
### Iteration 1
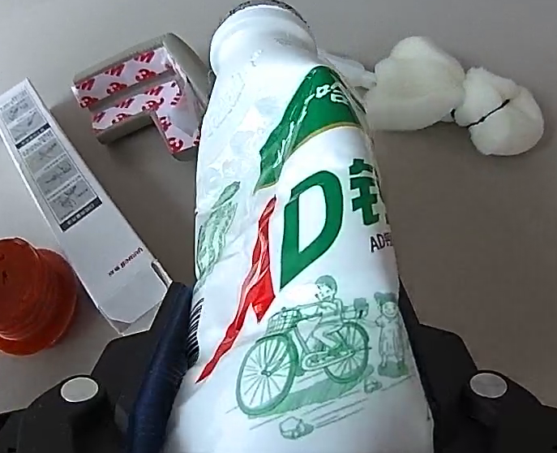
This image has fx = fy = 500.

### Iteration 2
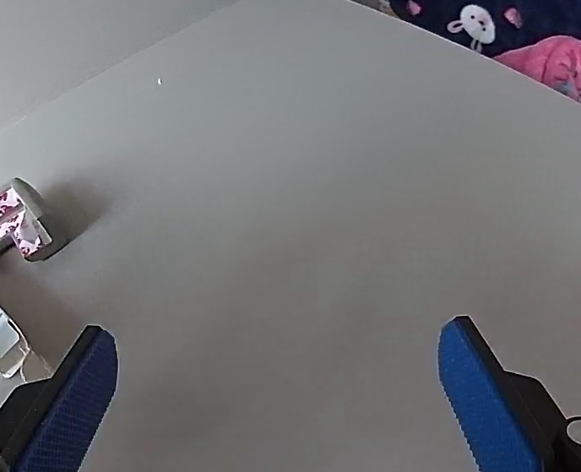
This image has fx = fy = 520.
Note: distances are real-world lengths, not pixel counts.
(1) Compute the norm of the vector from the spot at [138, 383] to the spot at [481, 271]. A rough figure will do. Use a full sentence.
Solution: The distance separating the spot at [138, 383] and the spot at [481, 271] is roughly 7 inches.
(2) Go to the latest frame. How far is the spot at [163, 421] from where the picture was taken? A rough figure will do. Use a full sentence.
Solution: The z-distance from the camera to the spot at [163, 421] is 9 inches.
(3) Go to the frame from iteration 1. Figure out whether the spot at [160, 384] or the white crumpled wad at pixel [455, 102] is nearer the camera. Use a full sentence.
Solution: Between the white crumpled wad at pixel [455, 102] and the spot at [160, 384], the one more in the foreground is the spot at [160, 384].
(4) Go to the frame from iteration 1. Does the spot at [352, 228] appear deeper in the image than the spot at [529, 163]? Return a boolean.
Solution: false
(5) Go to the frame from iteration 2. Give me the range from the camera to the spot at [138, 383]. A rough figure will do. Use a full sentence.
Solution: Relative to the camera, the spot at [138, 383] sits at a depth of 10 inches.
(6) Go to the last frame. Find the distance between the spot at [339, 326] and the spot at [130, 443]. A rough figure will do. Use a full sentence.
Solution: A string stretched from the spot at [339, 326] to the spot at [130, 443] would measure 5 inches.
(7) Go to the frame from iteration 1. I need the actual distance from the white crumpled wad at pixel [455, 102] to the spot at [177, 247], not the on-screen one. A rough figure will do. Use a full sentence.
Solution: As the crow flies, the white crumpled wad at pixel [455, 102] to the spot at [177, 247] is 5 inches.
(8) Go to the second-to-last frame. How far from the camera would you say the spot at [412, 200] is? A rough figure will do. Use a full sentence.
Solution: The camera sees the spot at [412, 200] at a depth of 8 inches.
